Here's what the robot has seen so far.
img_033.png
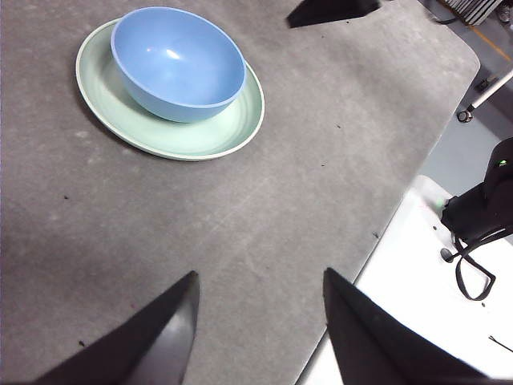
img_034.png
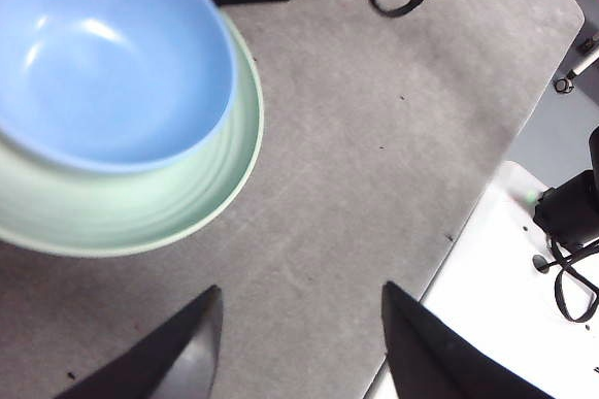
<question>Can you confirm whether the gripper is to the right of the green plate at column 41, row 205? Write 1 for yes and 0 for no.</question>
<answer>1</answer>
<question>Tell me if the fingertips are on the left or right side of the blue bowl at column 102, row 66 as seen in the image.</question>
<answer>Right.</answer>
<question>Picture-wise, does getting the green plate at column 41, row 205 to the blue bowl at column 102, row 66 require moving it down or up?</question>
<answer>Up.</answer>
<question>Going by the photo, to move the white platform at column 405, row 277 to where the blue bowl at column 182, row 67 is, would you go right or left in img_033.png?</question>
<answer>Left.</answer>
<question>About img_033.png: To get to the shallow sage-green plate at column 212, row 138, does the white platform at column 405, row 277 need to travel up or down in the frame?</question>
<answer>Up.</answer>
